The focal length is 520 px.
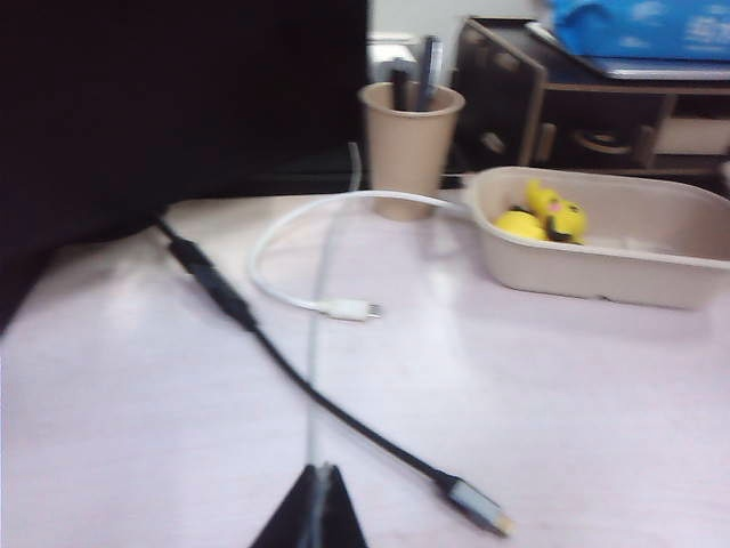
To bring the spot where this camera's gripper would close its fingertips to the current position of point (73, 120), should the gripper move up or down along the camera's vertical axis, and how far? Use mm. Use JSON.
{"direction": "up", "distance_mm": 117}

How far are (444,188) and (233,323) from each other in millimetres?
240

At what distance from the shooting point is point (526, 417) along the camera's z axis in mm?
262

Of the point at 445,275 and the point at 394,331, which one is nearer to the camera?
the point at 394,331

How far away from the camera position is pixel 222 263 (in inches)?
14.04

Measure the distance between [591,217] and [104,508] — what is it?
0.36m

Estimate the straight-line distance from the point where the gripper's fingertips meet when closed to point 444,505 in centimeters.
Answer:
14.7

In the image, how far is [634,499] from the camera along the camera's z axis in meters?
0.23

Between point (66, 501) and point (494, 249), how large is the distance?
0.26 m

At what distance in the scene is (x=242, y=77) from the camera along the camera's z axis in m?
0.32

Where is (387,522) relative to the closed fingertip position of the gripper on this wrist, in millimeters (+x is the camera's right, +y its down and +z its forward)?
(14, 64, 121)

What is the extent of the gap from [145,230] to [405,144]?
202 millimetres

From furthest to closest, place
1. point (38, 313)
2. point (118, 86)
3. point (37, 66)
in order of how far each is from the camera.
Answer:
1. point (38, 313)
2. point (118, 86)
3. point (37, 66)

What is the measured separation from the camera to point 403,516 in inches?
8.57

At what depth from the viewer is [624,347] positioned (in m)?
0.31

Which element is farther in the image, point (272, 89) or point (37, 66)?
point (272, 89)

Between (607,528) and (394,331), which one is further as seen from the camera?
(394,331)

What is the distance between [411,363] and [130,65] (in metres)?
0.22

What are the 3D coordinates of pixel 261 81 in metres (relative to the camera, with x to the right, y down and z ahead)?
(-0.072, -0.124, 0.332)

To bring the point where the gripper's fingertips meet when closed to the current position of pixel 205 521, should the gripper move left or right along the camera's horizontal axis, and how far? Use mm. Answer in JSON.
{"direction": "left", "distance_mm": 60}

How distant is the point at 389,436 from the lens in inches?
9.83

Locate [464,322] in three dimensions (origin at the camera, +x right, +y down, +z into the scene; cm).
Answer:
(5.6, 2.9, 31.9)

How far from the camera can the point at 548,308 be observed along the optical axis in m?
0.33

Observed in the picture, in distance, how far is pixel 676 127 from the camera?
42.7 cm

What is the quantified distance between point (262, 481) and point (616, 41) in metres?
0.38

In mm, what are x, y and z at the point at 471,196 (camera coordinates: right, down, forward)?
(66, -54, 353)

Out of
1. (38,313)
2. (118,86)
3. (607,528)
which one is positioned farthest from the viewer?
(38,313)
